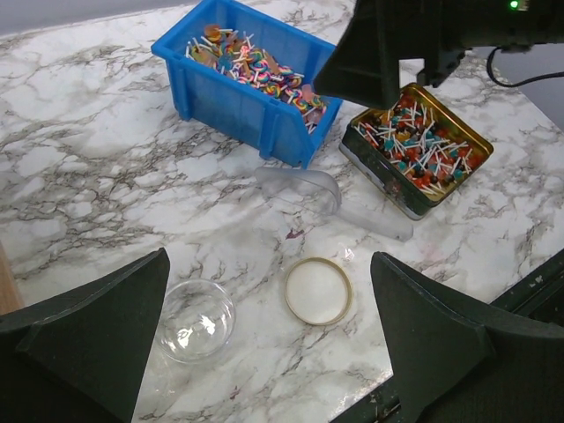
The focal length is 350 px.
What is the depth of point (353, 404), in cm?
38.3
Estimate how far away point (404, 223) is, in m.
0.500
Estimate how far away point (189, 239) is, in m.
0.438
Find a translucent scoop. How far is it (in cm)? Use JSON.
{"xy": [312, 189], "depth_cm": 49.4}
